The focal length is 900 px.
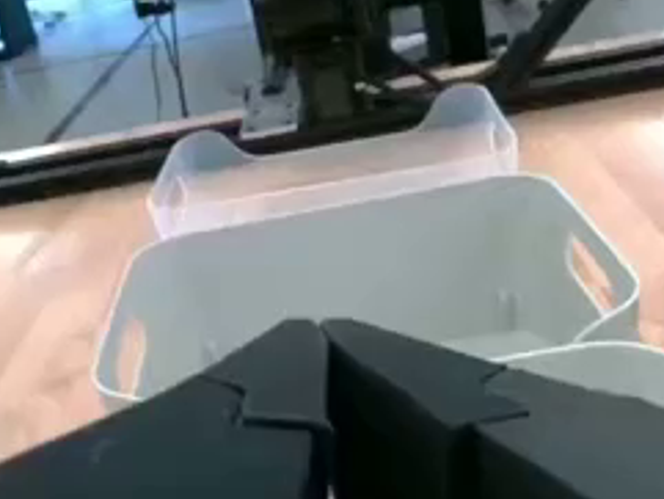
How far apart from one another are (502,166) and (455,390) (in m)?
0.421

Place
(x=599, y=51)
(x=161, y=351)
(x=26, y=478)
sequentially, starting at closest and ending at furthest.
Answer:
(x=26, y=478) → (x=161, y=351) → (x=599, y=51)

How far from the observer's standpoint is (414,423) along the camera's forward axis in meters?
0.070

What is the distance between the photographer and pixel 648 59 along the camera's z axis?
792mm

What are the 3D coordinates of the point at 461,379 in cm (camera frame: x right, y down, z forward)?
(1.0, 1.0, 7.5)

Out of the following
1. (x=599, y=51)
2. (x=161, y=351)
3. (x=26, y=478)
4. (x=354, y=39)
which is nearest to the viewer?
(x=26, y=478)

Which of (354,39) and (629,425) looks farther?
(354,39)

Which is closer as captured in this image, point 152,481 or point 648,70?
point 152,481

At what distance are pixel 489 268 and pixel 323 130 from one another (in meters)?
0.352

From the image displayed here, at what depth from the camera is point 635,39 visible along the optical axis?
853 millimetres

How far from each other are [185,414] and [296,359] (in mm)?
18

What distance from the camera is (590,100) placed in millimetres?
771

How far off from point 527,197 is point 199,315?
17.1cm

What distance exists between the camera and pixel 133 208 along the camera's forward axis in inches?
28.62

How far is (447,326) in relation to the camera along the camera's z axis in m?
0.455

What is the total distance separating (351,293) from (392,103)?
0.380m

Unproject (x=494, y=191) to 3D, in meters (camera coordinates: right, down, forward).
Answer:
(0.074, -0.028, 0.428)

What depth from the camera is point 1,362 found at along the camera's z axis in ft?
1.722

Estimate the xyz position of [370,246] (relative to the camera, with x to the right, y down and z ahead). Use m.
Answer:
(0.017, -0.002, 0.440)

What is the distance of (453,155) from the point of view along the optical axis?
1.839 ft

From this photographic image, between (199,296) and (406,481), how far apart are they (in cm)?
38.5

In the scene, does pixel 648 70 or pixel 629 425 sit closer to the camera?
pixel 629 425

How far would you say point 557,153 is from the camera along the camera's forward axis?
0.672m
